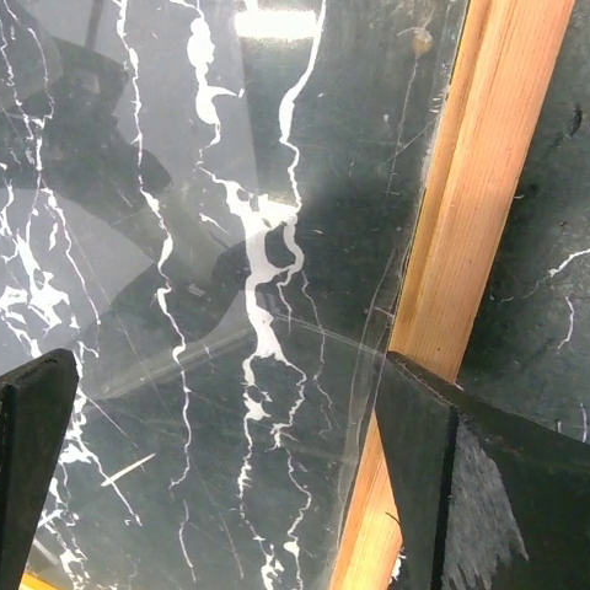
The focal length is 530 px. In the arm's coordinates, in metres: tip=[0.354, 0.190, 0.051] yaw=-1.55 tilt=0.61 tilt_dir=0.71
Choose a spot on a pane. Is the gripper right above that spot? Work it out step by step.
Pane: pixel (133, 246)
Going straight down, the gripper lands at: (269, 312)
Gap right in the picture ≈ -0.053 m
Gap up in the picture ≈ 0.017 m
Picture right, in the arm's axes = (cos(yaw), sin(yaw)) = (cos(-1.55), sin(-1.55)) = (0.021, -1.000)
Picture up, in the arm's axes = (-sin(yaw), cos(yaw)) = (1.000, 0.021)
Move = gap right × picture right + gap up × picture up = -0.053 × (0.021, -1.000) + 0.017 × (1.000, 0.021) = (0.016, 0.053) m
Goal = tip + move = (0.354, 0.190) + (0.016, 0.053) = (0.370, 0.243) m
Length of the move = √(0.016² + 0.053²) = 0.055 m
Lined up (within 0.02 m)? 0.055 ≥ 0.02, so no
